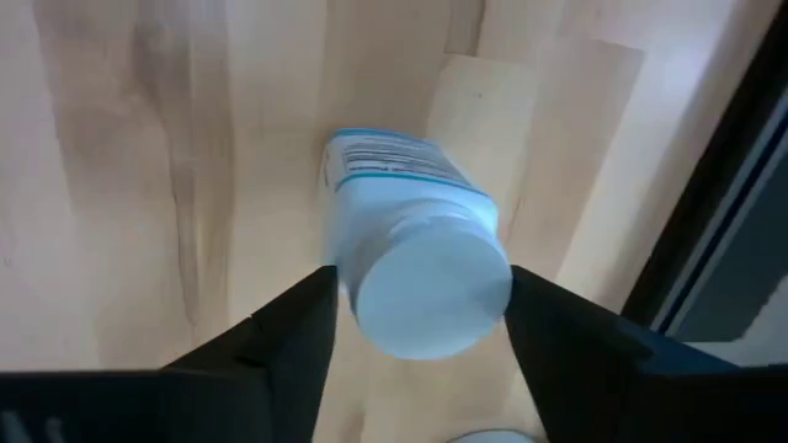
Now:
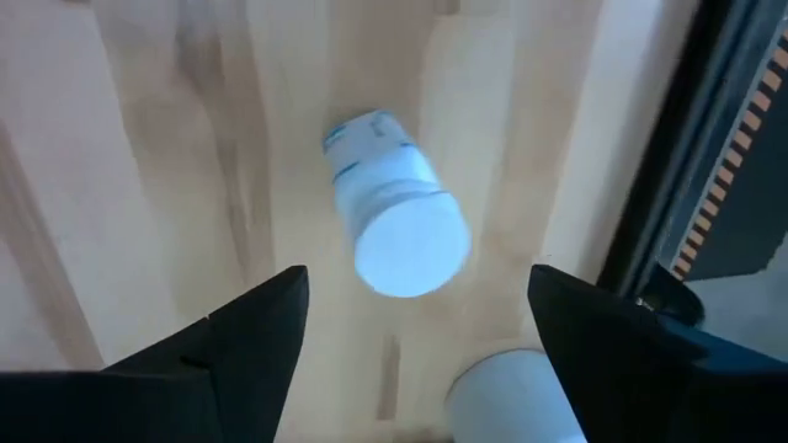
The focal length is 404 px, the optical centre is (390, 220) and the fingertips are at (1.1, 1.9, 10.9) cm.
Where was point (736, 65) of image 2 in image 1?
[779, 147]
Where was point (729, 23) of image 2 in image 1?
[779, 106]
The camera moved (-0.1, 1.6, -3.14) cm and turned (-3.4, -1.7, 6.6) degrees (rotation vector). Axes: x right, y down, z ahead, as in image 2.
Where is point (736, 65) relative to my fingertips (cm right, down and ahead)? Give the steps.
Match in image 1: (779, 147)
Lens distortion: small
Corrected for the turn = (779, 147) rotated by (3.4, 1.7, -6.6) degrees = (796, 72)
Parallax in x = 796 - 736 = 60 px
Pixels from centre = 796 - 390 = 406 px
Depth = (focal length × move right - pixels from centre × move ahead) / parallax = (404 × (-0.1) - 406 × (-3.14)) / 60 = (-40.4 - (-1274.84)) / 60 = 1234.44 / 60 = 20.6 cm
Right of the camera ≈ 18.0 cm
Down from the camera ≈ -8.0 cm
From the fingertips = (right, down, depth) - fingertips = (18.0, -8.0, 20.6) - (1.1, 1.9, 10.9) = (16.9, -9.9, 9.7) cm
If I closed now, would that point be between the fingertips? no
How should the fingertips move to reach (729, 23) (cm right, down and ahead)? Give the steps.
Match in image 1: (779, 106)
Lens distortion: small
Corrected for the turn = (779, 106) rotated by (3.4, 1.7, -6.6) degrees = (794, 28)
Parallax in x = 794 - 729 = 65 px
Pixels from centre = 794 - 390 = 404 px
Depth = (focal length × move right - pixels from centre × move ahead) / parallax = (404 × (-0.1) - 404 × (-3.14)) / 65 = (-40.4 - (-1268.56)) / 65 = 1228.16 / 65 = 18.9 cm
Right of the camera ≈ 16.1 cm
Down from the camera ≈ -9.3 cm
From the fingertips = (right, down, depth) - fingertips = (16.1, -9.3, 18.9) - (1.1, 1.9, 10.9) = (15.0, -11.2, 8.0) cm
If I closed now, would that point be between the fingertips? no
